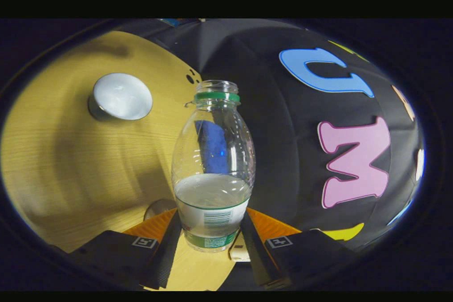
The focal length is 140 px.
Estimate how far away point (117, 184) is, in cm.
11.6
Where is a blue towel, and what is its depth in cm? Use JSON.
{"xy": [211, 132], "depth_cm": 8.7}
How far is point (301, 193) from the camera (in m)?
0.432
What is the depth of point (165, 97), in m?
0.211
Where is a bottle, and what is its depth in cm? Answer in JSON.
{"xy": [213, 169], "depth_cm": 8.9}
